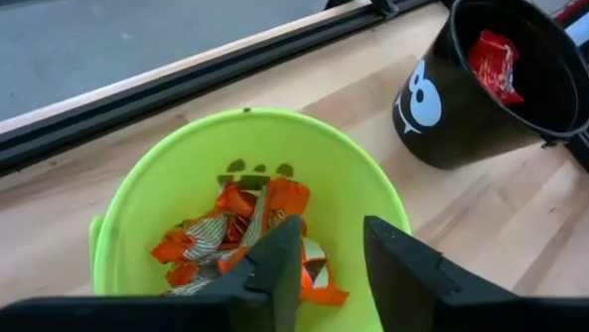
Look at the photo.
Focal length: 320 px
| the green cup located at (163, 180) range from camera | 6.5in |
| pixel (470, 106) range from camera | 9.7in |
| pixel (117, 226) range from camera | 5.4in |
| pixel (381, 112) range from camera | 13.6in |
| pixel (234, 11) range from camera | 57.8in |
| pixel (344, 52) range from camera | 14.3in |
